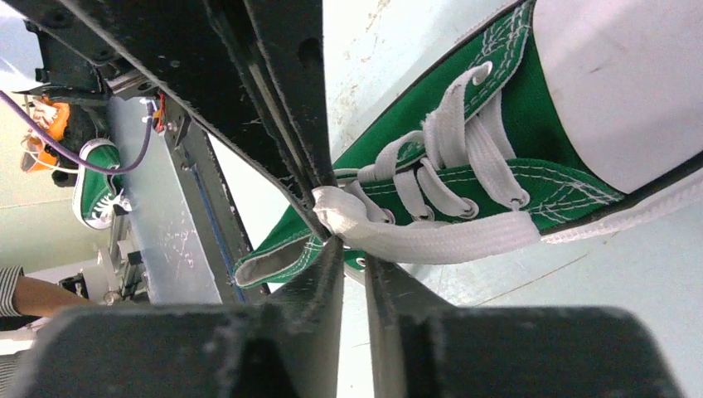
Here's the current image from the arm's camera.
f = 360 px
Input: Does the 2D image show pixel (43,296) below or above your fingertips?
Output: below
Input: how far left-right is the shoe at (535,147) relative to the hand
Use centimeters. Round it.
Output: right by 6cm
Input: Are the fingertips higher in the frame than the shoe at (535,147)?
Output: no
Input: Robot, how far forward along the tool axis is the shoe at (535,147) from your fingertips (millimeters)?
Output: 5mm
